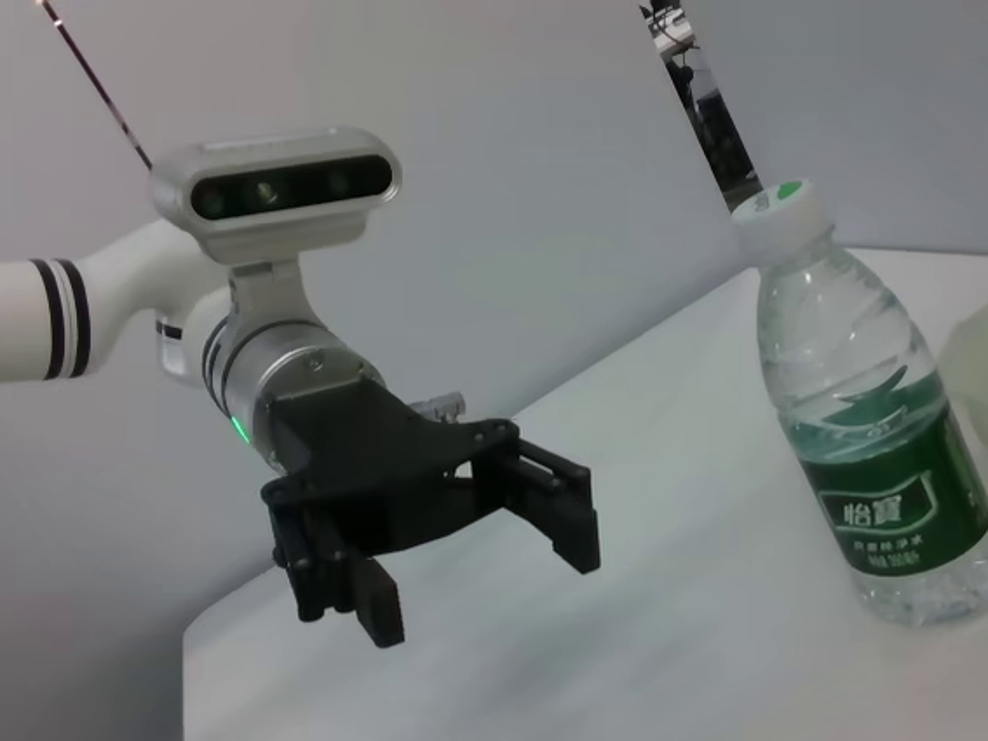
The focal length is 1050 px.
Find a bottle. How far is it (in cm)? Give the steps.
Location: (870, 436)
Edges: (776, 189), (948, 620)
Apparent size = √((948 − 776)² + (620 − 189)²) = 464 px
Physical size ≈ 18.2 cm
Depth = focal length × physical size ÷ apparent size = 1050 × 18.2 ÷ 464 = 41.2 cm
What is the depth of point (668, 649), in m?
0.50
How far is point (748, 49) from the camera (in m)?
0.83
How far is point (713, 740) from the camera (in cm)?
42.8
